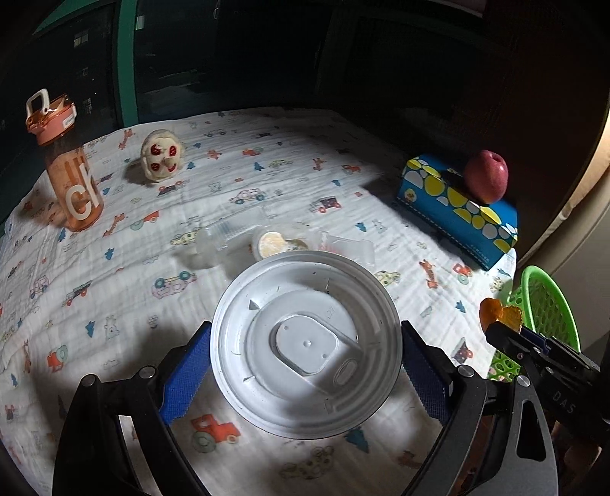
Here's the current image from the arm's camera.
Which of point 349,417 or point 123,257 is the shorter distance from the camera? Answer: Point 349,417
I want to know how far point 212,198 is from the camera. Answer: 31.4 centimetres
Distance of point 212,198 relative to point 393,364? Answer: 31.0 centimetres
